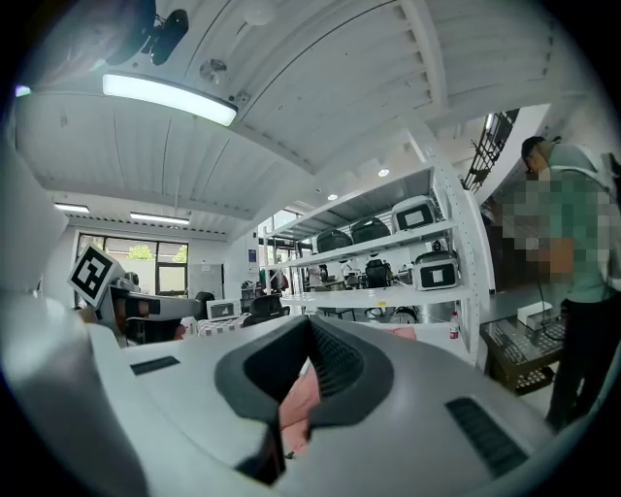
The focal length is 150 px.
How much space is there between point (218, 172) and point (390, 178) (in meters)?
2.196

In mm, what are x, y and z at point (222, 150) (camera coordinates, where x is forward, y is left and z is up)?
(1449, 1112, 1175)

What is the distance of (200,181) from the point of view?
1843 millimetres

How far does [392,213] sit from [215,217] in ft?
12.186

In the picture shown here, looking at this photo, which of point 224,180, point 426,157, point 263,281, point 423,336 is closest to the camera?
point 423,336

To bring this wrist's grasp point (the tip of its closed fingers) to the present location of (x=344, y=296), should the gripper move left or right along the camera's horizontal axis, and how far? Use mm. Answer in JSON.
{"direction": "right", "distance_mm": 310}

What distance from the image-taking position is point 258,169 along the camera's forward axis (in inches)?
75.90

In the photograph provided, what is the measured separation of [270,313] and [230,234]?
378.5 cm

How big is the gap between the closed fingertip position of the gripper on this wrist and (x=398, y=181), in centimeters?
117.7

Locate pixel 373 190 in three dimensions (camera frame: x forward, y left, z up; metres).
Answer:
(0.993, -0.447, 0.406)

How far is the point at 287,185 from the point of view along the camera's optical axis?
2.379 m

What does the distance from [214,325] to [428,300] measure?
81.20 inches

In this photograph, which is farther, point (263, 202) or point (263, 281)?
point (263, 281)

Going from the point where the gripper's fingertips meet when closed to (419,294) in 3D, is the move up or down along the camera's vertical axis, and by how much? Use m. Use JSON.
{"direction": "down", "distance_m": 0.264}

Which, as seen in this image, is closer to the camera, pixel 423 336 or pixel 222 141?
pixel 423 336

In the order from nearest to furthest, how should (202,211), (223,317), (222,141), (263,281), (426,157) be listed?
(426,157)
(222,141)
(223,317)
(202,211)
(263,281)

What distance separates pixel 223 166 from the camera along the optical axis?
1.707 meters

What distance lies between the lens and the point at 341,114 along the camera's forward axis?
4.011 feet

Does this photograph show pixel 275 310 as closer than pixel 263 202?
Yes

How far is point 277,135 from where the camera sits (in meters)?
1.422

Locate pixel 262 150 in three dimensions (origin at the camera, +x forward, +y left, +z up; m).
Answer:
(1.417, 0.560, 1.061)

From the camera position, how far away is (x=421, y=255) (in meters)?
0.901

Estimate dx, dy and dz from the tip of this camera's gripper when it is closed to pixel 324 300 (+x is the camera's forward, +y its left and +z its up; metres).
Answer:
(1.156, -0.115, -0.440)

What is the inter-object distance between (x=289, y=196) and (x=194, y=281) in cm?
330.3

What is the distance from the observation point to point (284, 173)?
6.883ft

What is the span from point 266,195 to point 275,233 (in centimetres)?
126.9

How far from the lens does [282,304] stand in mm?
1503
